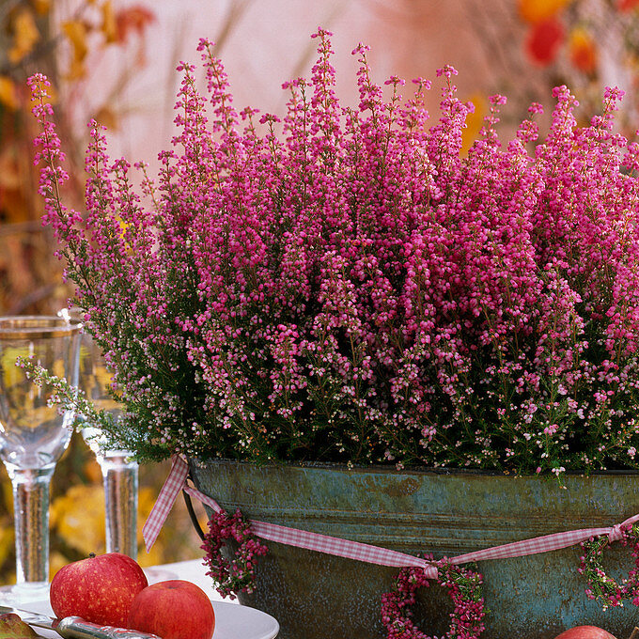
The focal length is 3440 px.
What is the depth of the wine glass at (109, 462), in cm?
247.4
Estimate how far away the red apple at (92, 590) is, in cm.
219.8
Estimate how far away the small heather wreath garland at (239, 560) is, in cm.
231.5
